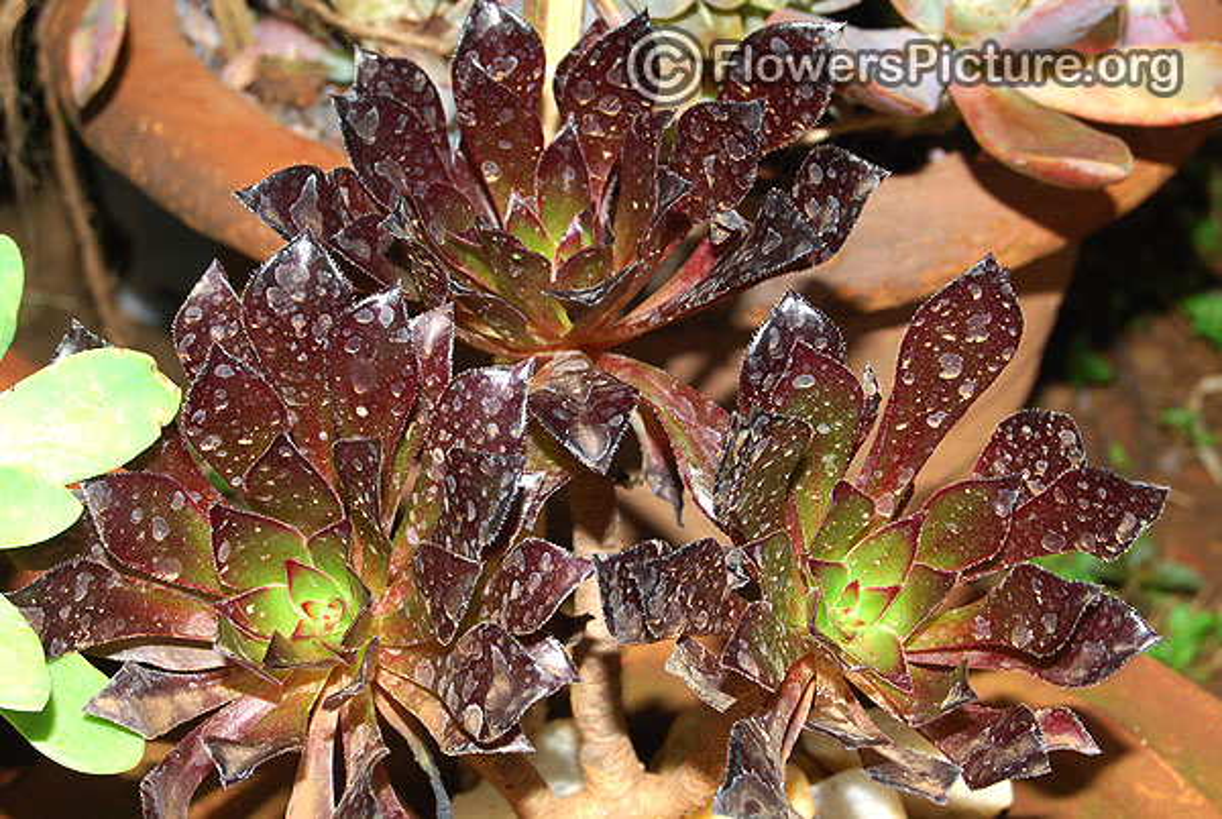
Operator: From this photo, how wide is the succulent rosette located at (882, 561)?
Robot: 13.3 cm or so.
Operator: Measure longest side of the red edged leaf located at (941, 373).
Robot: around 6.4 cm
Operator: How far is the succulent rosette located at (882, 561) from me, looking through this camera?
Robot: It's roughly 55.1 cm from the lens.
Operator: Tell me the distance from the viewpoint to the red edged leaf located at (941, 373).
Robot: Looks like 55.1 cm.
